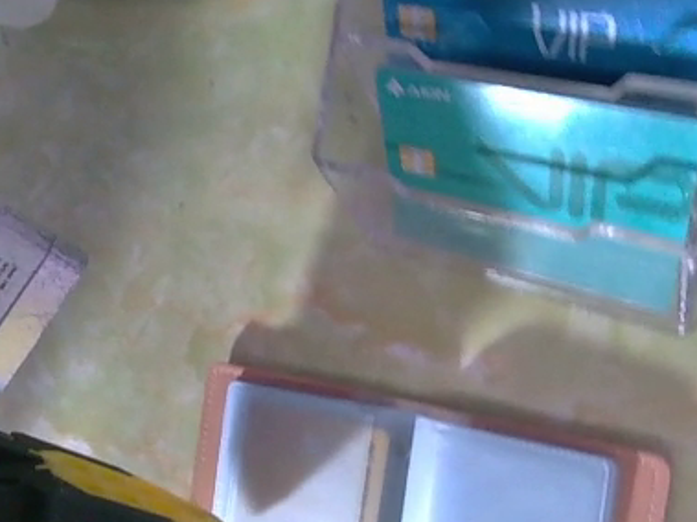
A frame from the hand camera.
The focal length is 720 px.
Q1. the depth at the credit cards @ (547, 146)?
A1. about 17.5cm

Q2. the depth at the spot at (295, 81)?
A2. about 26.3cm

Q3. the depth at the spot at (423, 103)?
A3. about 18.8cm

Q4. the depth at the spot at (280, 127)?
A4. about 26.4cm

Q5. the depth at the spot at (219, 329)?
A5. about 26.8cm

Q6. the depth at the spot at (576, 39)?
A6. about 17.1cm

